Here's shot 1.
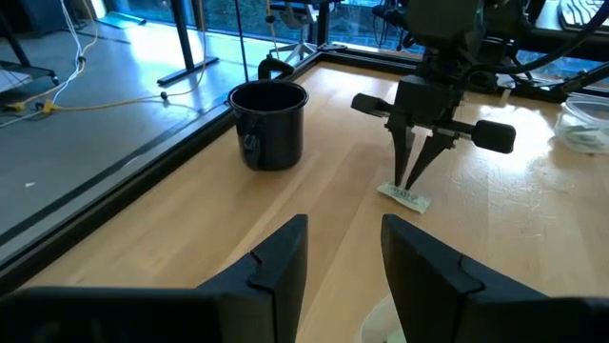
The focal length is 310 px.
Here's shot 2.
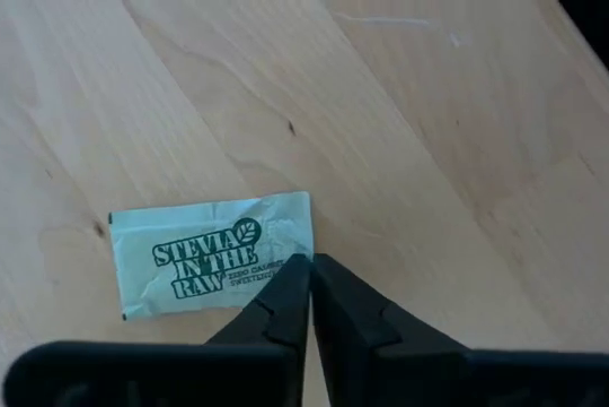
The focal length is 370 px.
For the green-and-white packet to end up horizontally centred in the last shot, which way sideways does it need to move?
Right
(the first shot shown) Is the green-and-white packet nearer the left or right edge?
Right
